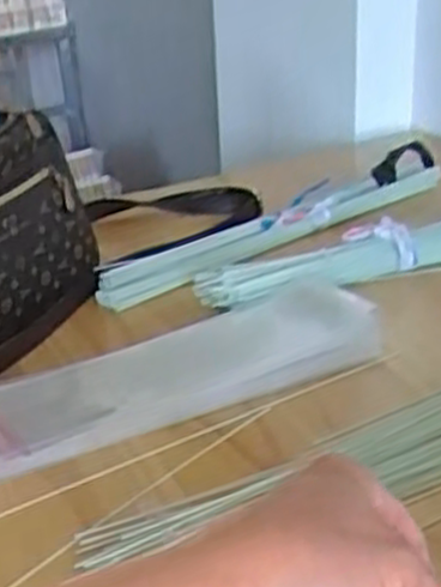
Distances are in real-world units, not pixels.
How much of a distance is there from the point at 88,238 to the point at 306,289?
21.4cm

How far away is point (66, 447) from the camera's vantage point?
1.981ft

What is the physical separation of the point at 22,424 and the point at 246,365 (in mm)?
173

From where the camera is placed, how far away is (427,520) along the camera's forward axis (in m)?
0.524

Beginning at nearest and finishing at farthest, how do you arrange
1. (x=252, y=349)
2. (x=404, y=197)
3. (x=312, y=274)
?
(x=252, y=349) → (x=312, y=274) → (x=404, y=197)

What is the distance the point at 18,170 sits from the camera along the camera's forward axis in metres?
0.766

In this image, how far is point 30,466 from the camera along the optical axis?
594mm

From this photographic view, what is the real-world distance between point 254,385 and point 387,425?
108 millimetres

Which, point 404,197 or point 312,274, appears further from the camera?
point 404,197

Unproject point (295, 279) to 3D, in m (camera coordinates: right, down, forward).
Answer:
(0.063, -0.011, 0.786)

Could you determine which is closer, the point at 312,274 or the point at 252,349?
the point at 252,349

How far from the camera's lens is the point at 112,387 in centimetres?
65.4

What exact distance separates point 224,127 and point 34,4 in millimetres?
858

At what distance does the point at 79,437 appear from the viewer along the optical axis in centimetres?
60.9

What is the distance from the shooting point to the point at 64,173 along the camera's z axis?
829 mm

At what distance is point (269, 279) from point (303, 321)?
6.7 cm

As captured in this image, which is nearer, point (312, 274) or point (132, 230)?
point (312, 274)

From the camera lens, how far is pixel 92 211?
1023mm

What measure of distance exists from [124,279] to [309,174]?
36.4 cm

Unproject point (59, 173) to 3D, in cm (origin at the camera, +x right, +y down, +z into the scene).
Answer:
(-14.3, -10.5, 82.2)

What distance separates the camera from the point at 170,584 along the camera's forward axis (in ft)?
0.769

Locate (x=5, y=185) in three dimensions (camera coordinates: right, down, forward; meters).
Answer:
(-0.175, -0.087, 0.754)

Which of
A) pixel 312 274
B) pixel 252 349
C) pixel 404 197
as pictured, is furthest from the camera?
pixel 404 197
